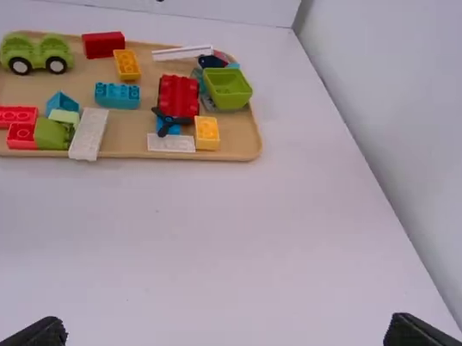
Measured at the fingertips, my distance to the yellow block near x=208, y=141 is 39.6 centimetres.
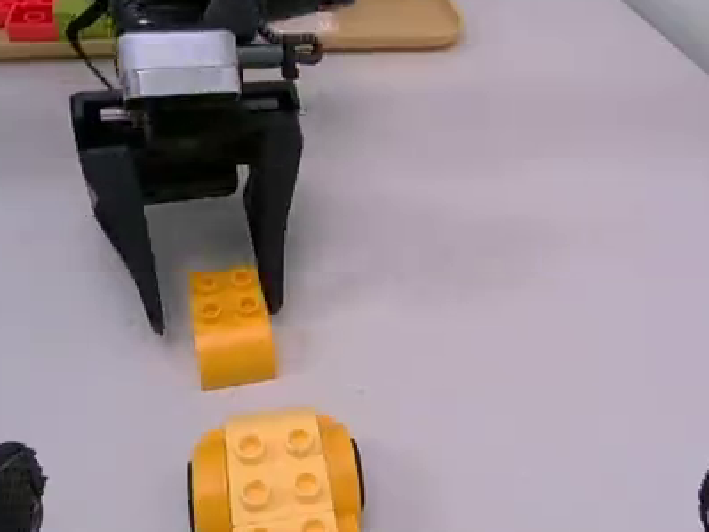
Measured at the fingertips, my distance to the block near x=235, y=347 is 20.2 centimetres.
